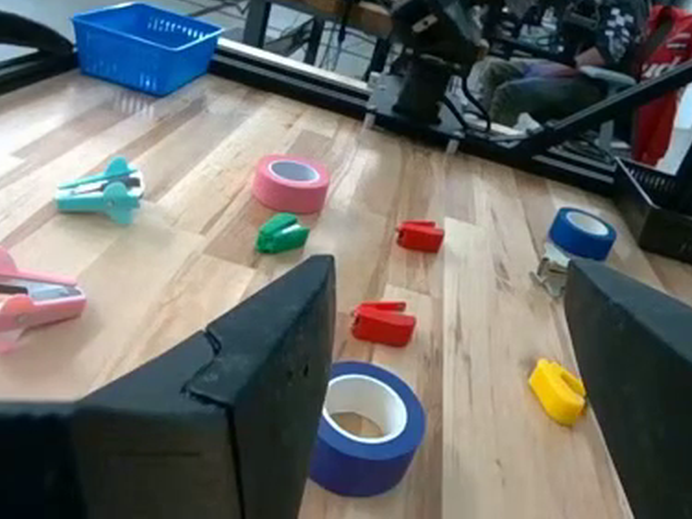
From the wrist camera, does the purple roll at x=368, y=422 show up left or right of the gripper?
left
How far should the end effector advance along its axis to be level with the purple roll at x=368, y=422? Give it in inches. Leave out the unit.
6.2
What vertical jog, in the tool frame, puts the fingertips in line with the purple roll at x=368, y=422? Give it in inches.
down by 6.5
